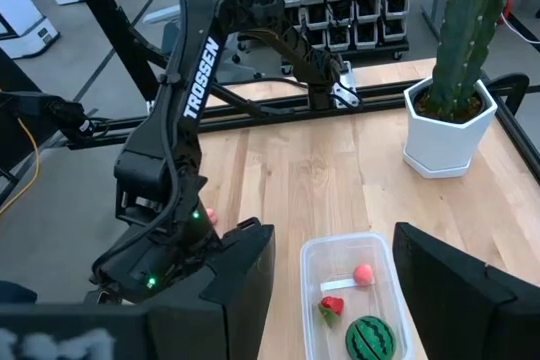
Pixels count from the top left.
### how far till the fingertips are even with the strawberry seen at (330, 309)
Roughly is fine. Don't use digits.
Twenty-six centimetres.

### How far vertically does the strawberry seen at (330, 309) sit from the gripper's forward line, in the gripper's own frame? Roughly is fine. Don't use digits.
Twenty-six centimetres down.

